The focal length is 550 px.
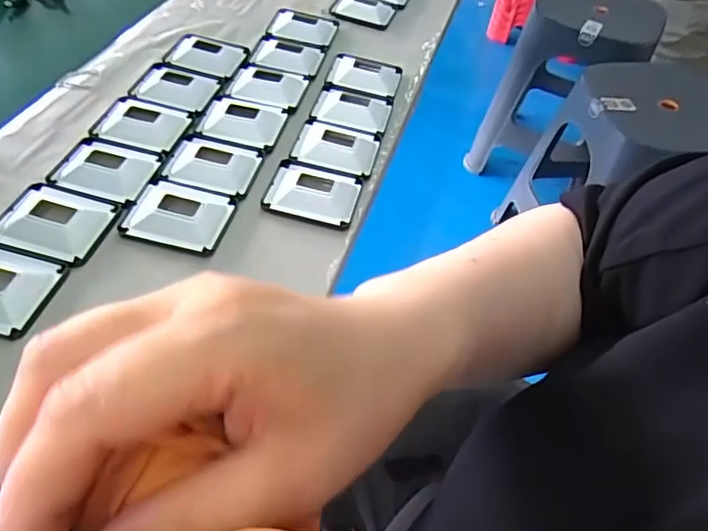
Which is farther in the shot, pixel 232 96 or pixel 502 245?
pixel 232 96

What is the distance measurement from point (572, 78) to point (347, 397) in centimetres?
196.3

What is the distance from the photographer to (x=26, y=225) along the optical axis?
0.415 m

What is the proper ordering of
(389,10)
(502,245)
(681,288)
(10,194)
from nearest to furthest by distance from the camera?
(681,288) → (502,245) → (10,194) → (389,10)

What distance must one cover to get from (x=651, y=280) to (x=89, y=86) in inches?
20.92

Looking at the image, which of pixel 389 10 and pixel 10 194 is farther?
pixel 389 10

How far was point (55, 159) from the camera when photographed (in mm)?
490

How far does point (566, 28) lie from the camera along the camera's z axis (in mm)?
1637

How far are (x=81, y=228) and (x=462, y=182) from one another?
4.967 feet

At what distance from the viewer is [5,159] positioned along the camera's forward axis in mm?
477

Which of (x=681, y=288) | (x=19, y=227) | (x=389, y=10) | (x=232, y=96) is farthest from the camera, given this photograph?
(x=389, y=10)

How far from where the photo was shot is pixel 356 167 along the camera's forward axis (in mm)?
518

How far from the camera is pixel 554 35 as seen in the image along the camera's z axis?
66.37 inches

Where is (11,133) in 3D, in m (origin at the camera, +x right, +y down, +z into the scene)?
(-0.312, -0.121, 0.497)

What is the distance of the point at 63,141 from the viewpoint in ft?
1.650

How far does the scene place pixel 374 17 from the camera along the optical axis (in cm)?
71.3

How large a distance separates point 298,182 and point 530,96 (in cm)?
165.1

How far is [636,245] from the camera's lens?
0.262m

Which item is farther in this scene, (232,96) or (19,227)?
(232,96)

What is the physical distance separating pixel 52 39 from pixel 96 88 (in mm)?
227

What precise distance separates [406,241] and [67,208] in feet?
4.597

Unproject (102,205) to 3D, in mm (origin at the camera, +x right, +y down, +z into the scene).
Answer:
(-206, -50, 450)

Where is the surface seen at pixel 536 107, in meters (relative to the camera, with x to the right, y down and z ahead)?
(0.650, -0.566, 1.966)
